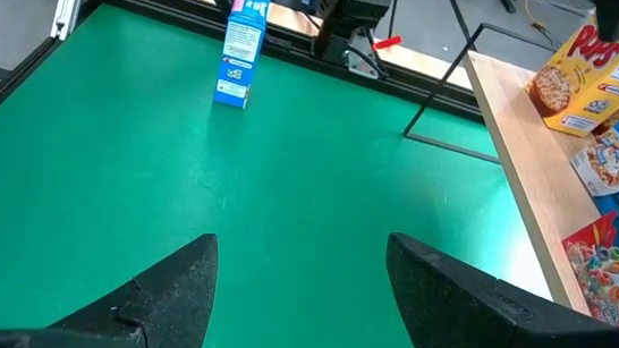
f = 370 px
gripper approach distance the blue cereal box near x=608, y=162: 20.9cm
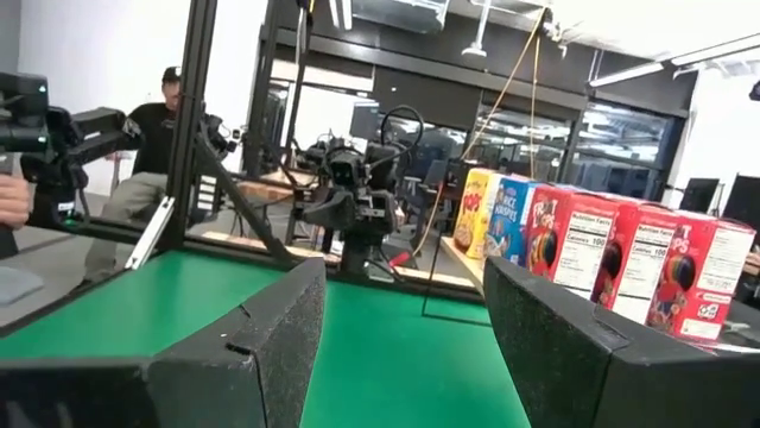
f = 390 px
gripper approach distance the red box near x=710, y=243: 21.2cm
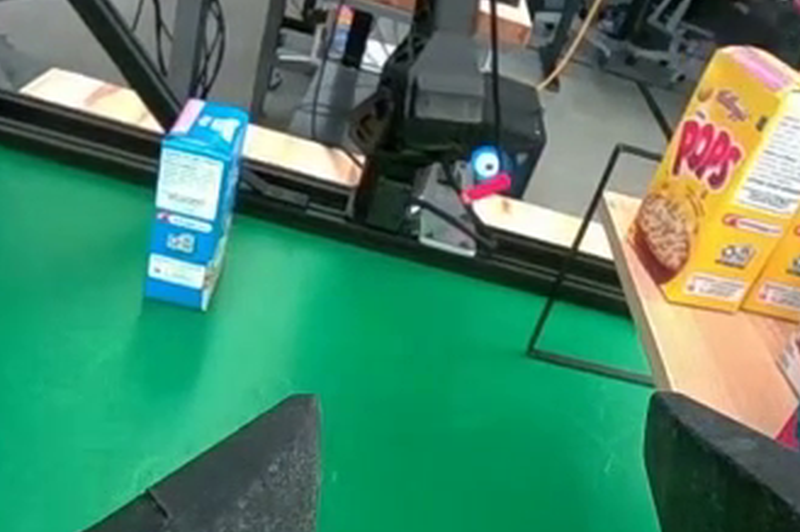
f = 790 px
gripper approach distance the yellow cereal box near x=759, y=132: 30.2cm
